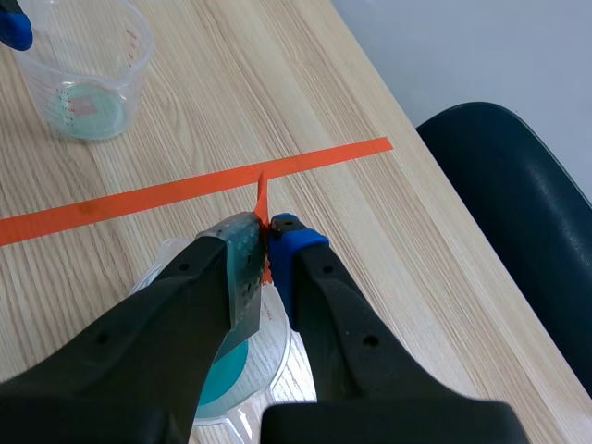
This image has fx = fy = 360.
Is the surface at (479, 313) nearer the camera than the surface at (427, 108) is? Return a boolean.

true

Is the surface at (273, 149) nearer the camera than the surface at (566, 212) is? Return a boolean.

true

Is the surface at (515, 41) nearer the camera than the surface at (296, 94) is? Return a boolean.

false

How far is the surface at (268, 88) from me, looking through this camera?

roughly 0.416 m

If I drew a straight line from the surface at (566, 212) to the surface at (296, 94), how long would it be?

roughly 0.366 m

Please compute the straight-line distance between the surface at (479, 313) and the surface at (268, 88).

roughly 0.345 m

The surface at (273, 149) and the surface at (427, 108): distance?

roughly 0.843 m

